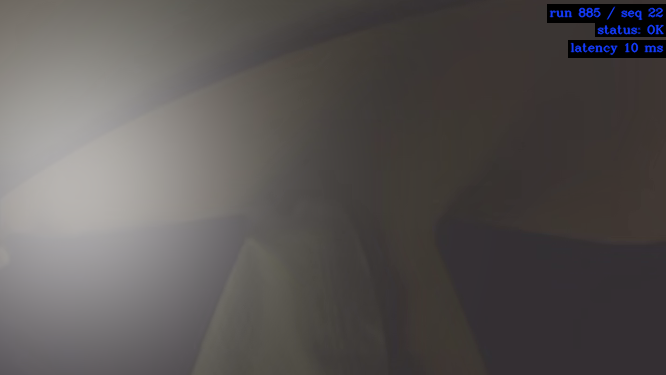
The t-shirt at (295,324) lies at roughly 0.11 meters from the camera.
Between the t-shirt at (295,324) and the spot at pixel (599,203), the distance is 0.13 meters.
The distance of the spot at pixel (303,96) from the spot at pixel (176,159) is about 0.07 meters.
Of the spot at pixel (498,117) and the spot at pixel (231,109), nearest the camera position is the spot at pixel (498,117).
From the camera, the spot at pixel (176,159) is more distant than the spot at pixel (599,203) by 0.04 meters.
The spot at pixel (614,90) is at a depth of 0.10 meters.
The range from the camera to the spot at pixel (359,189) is 0.12 meters.
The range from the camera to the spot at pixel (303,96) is 0.13 meters.
